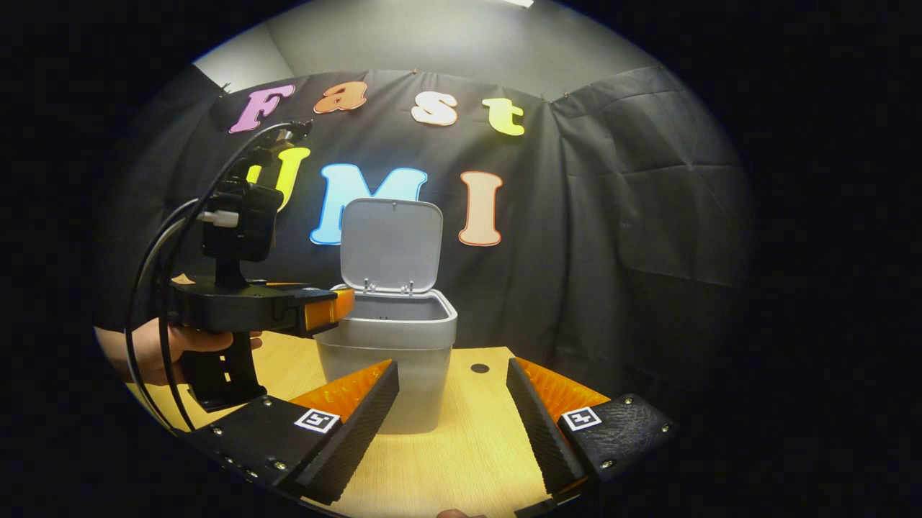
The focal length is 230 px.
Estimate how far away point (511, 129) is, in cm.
80.2
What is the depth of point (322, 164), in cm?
61.3
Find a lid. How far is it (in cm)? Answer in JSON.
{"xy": [392, 227], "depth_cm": 42.3}
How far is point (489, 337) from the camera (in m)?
0.826
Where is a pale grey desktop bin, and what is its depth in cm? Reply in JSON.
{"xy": [398, 326], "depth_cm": 24.6}
